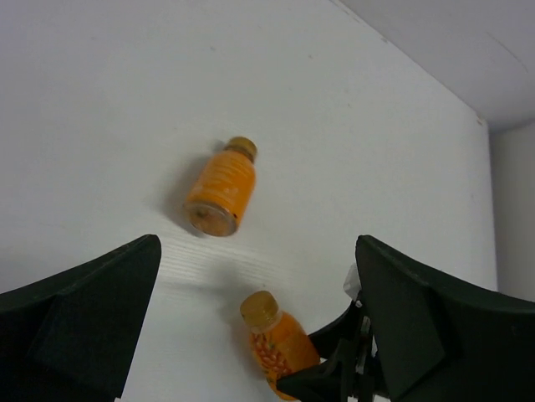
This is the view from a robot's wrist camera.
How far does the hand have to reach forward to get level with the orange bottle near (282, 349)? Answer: approx. 0.5 inches
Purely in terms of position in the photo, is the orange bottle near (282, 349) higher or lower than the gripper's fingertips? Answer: lower
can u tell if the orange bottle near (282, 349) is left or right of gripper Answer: right
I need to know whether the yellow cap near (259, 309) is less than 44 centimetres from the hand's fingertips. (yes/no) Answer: yes
